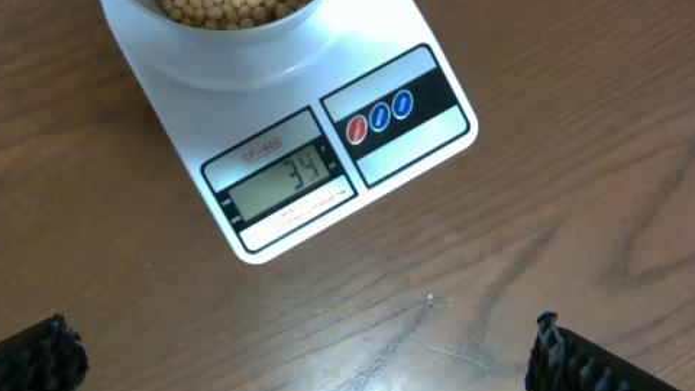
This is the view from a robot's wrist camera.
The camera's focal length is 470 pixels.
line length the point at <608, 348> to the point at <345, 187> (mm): 178
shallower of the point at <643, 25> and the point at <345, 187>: point at <345, 187>
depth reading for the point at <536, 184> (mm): 282
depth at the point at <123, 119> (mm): 258
